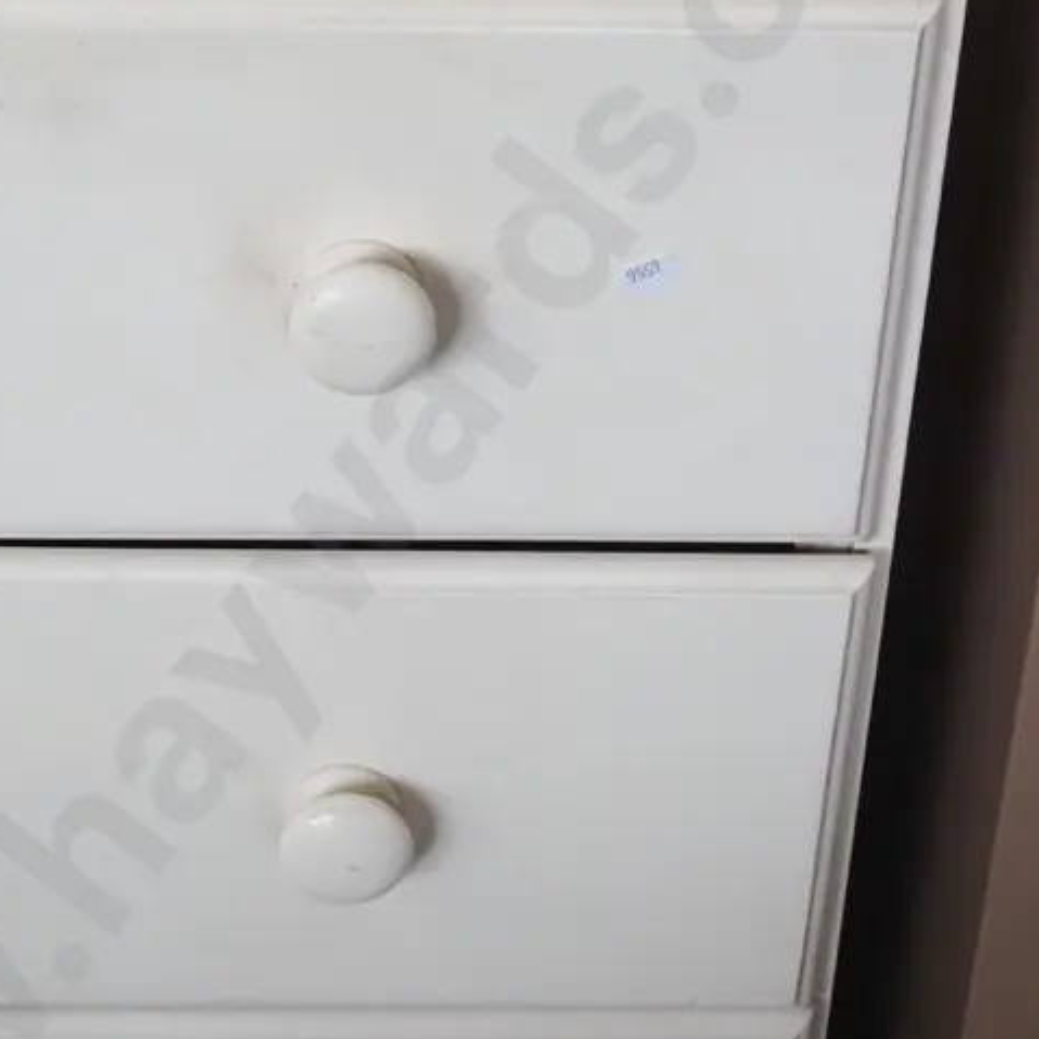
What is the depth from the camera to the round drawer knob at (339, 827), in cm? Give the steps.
Edge pixels: (347, 766), (347, 905)
Real span across the line of sight ≈ 6.3 cm
Apparent span = 905 - 766 = 139 px
Focal length ≈ 3340 px
Distance = focal length · real span / apparent span = 3340 · 6.3 / 139 = 151.4 cm
